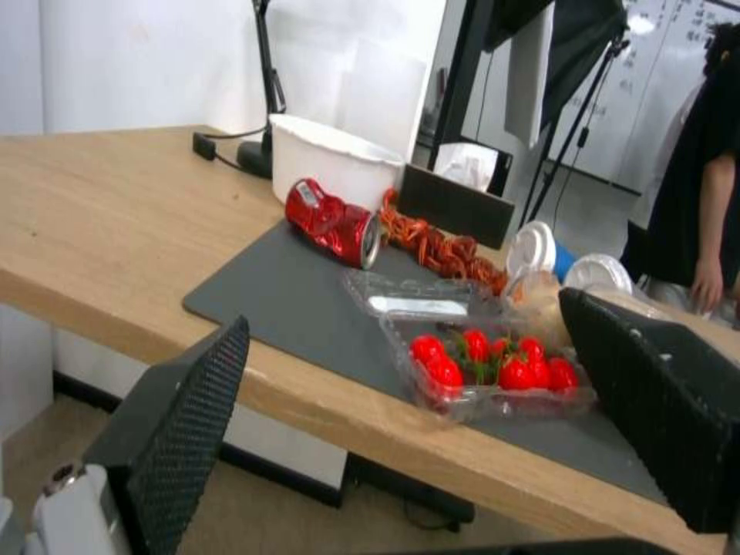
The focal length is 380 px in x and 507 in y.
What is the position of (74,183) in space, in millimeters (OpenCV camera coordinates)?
(-332, -88, 413)

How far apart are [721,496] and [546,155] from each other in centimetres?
258.7

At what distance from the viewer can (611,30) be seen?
4.130ft

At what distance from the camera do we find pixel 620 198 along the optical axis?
2.671 metres

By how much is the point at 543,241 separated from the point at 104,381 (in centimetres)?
122.4

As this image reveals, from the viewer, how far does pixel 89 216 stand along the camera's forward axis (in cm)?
36.4

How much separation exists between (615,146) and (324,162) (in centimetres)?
259.4

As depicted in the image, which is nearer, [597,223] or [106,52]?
[106,52]

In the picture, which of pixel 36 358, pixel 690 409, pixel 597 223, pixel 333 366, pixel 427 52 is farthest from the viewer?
pixel 597 223

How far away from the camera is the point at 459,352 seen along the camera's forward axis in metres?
0.335

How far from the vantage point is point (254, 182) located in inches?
24.73

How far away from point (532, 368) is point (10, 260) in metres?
0.415

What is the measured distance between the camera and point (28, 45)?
813 millimetres

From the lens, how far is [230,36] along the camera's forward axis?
0.823 m

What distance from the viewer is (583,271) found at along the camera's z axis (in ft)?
1.602

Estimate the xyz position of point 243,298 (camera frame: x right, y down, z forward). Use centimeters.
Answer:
(-11.2, 0.8, 32.6)

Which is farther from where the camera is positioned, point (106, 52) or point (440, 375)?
point (106, 52)

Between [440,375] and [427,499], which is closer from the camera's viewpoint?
[440,375]

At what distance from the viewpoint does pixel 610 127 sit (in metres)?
2.401

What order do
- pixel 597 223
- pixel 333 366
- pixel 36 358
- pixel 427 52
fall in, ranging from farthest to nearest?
pixel 597 223, pixel 36 358, pixel 427 52, pixel 333 366

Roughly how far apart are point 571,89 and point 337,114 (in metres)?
0.881

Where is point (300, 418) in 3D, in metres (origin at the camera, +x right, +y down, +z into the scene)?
(-0.049, 0.068, 0.258)

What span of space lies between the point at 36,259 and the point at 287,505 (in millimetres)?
938
